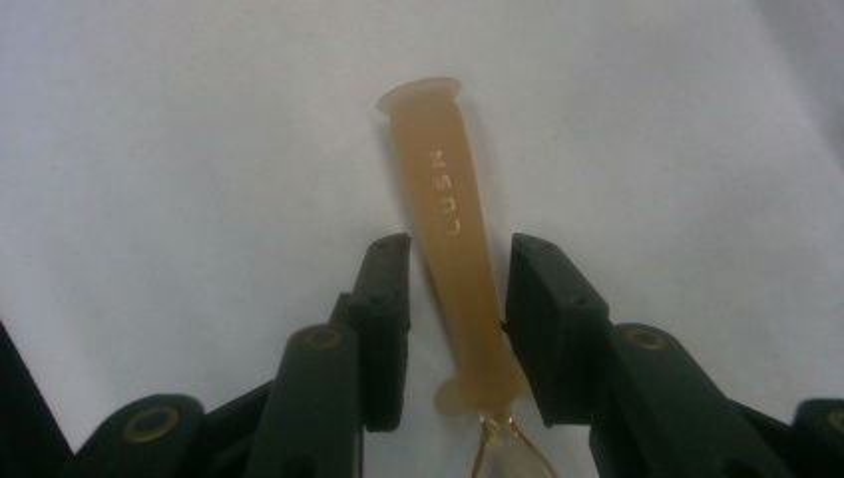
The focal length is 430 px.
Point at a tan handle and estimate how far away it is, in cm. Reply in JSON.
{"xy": [421, 108], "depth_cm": 9.8}
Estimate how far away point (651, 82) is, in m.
0.12
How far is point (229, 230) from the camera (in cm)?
11.7
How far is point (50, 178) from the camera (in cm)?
11.9
